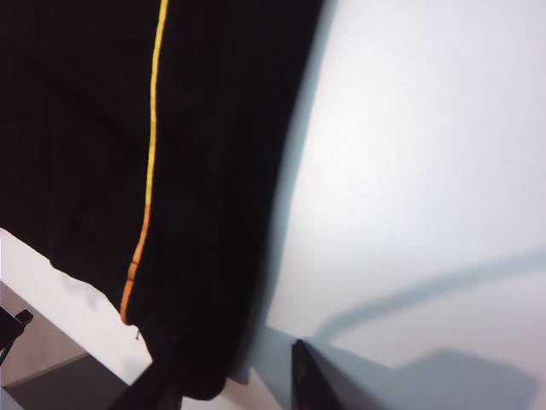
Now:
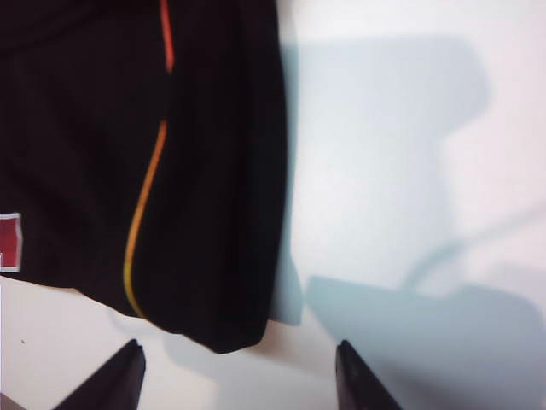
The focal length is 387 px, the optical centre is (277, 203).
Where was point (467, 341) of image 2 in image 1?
out of view
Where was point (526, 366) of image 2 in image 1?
out of view
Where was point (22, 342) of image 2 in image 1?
out of view
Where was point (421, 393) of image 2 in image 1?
out of view
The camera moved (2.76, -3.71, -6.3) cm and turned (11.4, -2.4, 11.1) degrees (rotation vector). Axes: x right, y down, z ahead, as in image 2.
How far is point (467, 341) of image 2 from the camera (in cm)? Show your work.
In image 1: out of view, so can't triangulate
Depth by eye ≈ 11.5 cm
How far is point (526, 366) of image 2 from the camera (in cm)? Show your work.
In image 1: out of view, so can't triangulate
Depth by eye ≈ 10.8 cm
